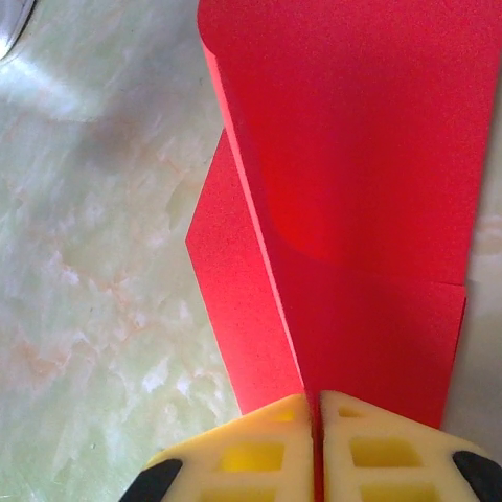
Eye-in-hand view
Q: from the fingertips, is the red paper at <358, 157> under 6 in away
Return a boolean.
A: True
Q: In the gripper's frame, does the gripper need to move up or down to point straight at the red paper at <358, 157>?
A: Up
